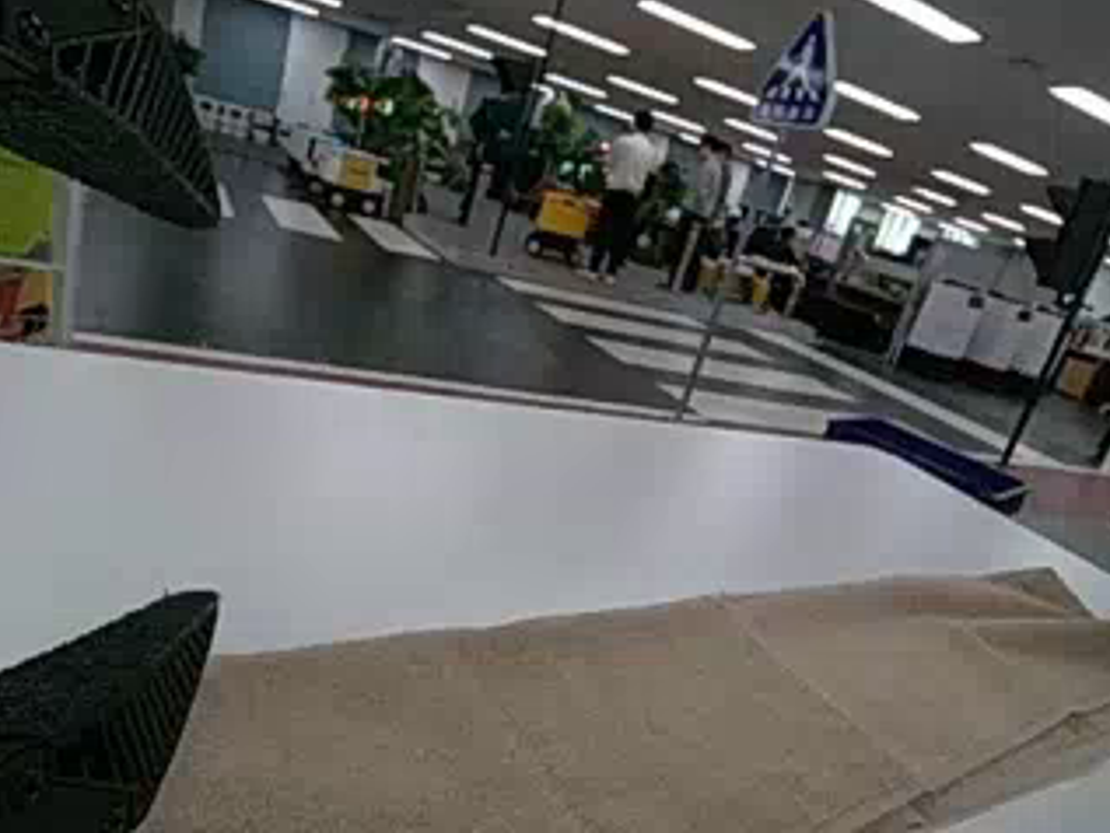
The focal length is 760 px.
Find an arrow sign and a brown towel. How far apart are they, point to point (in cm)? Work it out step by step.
Arrow sign: pixel (796, 99), depth: about 345.2 cm
Brown towel: pixel (873, 705), depth: about 43.5 cm
Gap across the image: about 192.4 cm
Depth gap = 345.2 - 43.5 = 301.7 cm
Total distance = sqrt(gap across the image^2 + depth gap^2) = sqrt(192.4^2 + 301.7^2) = 357.8 cm
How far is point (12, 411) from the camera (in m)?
0.510
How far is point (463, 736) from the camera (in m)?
0.329
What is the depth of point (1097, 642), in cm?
56.7
